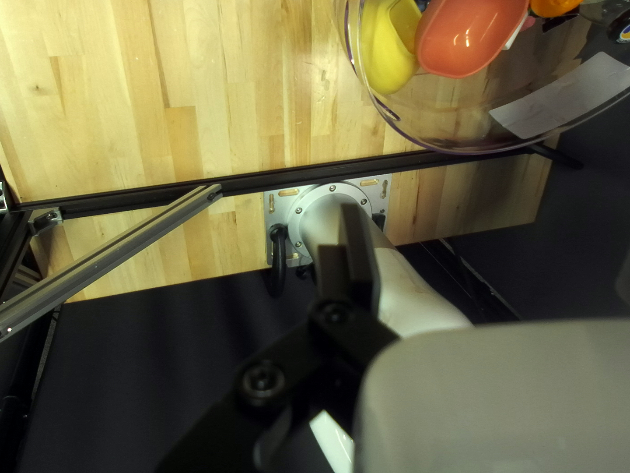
range delta the spot at pixel (211, 277) minus the spot at pixel (103, 95) = 0.166 metres.
foreground pick, the spot at pixel (439, 196) vs the spot at pixel (516, 118) = The spot at pixel (516, 118).
farther item, the spot at pixel (523, 74) vs the spot at pixel (1, 44) = The spot at pixel (523, 74).
